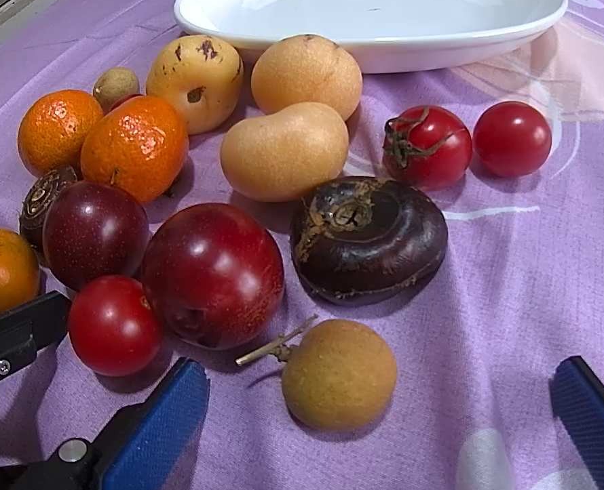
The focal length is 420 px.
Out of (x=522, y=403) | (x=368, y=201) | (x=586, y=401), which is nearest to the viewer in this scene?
(x=586, y=401)

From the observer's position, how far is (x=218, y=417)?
0.376ft

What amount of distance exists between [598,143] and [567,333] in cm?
10.6

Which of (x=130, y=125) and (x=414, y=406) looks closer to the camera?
(x=414, y=406)

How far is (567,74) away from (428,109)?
0.131 metres

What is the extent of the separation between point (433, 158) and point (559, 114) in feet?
0.321

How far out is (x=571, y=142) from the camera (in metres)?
0.160

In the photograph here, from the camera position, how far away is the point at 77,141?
0.564 feet

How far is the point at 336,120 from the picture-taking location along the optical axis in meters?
0.137

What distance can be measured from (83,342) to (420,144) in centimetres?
12.5

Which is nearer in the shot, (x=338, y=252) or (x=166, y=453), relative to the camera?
(x=166, y=453)

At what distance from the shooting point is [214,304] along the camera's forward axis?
0.348 ft

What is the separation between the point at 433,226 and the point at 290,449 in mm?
77

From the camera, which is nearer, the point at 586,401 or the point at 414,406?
the point at 586,401

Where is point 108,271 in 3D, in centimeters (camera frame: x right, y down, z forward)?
(-6.6, 0.9, 13.0)

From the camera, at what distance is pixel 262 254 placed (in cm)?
11.2

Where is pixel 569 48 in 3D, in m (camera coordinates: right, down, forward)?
(0.170, -0.133, 0.211)

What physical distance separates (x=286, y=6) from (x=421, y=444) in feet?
0.941

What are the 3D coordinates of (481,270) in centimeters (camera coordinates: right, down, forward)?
(5.9, 0.9, 12.9)

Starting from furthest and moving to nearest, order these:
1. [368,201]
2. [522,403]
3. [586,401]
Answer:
[368,201] → [522,403] → [586,401]

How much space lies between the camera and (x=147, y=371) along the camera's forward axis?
0.127 metres

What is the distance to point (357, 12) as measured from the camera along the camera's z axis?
24.5 cm

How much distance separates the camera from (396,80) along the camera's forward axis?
0.197 m
